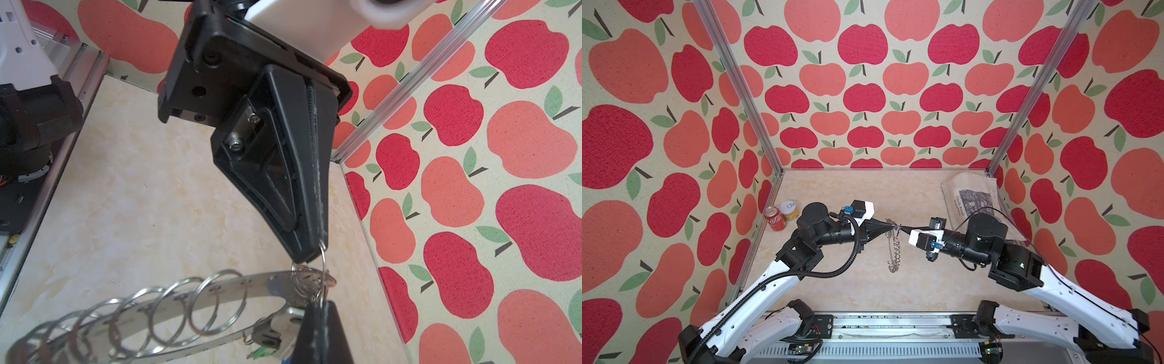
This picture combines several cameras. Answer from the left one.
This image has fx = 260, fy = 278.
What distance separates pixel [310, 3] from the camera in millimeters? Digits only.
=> 115
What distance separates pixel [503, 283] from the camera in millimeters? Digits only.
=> 538
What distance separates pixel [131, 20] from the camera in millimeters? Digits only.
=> 586
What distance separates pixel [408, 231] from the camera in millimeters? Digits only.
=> 737
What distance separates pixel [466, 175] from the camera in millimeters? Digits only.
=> 634
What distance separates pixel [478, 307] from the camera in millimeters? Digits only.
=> 567
